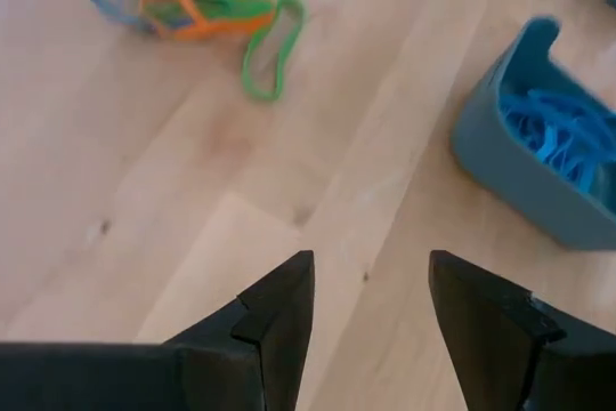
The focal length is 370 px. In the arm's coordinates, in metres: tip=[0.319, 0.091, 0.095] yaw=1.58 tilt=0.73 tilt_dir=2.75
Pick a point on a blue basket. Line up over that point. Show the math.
Blue basket: at (596, 220)
Spot straight below the gripper: (298, 298)
Error right in the picture ≈ 0.163 m
Error up in the picture ≈ 0.042 m
Picture right, in the arm's axes = (cos(yaw), sin(yaw)) = (cos(1.58), sin(1.58)) = (-0.009, 1.000)
Picture up, in the arm's axes = (-sin(yaw), cos(yaw)) = (-1.000, -0.009)
Move = error right × picture right + error up × picture up = 0.163 × (-0.009, 1.000) + 0.042 × (-1.000, -0.009) = (-0.043, 0.163) m
Target = tip + move = (0.319, 0.091) + (-0.043, 0.163) = (0.276, 0.254) m
Length of the move = √((-0.043)² + 0.163²) = 0.169 m
Lined up already (within 0.02 m)? 0.169 ≥ 0.02, so no
